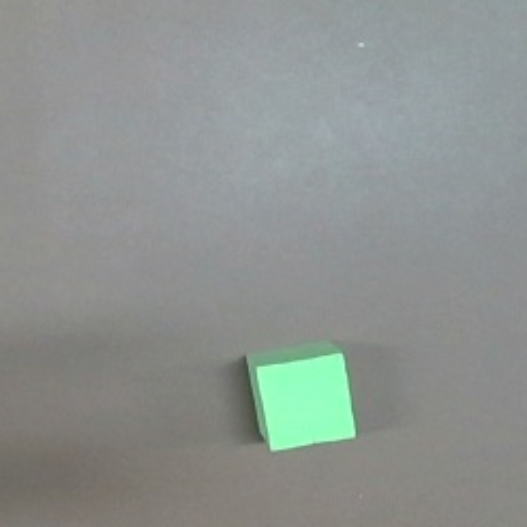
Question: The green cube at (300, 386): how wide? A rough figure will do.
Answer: 0.06 m

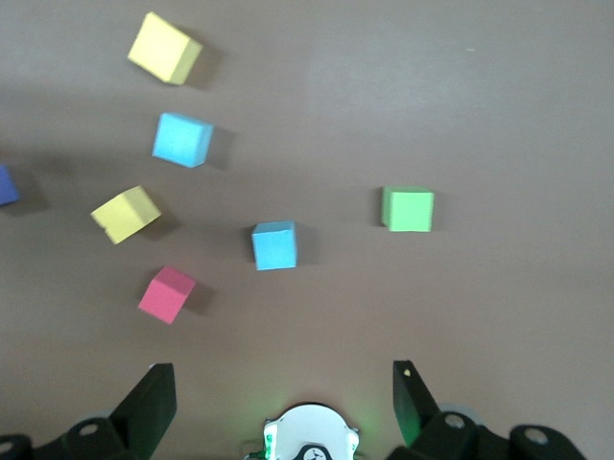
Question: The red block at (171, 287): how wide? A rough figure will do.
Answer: 0.06 m

